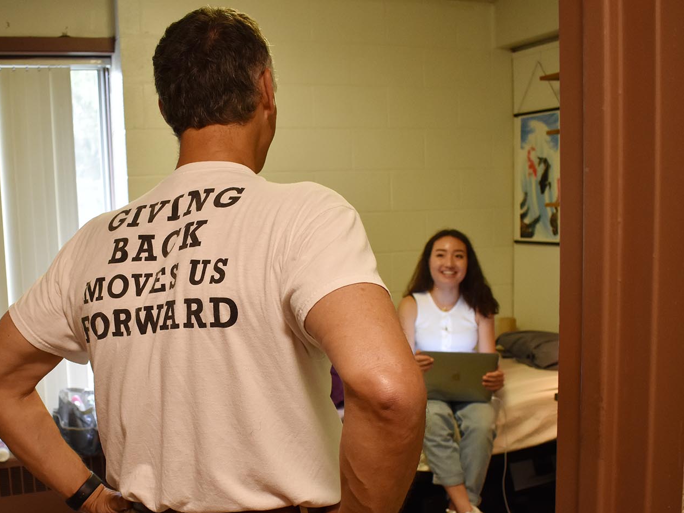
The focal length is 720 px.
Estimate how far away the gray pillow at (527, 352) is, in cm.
390.8
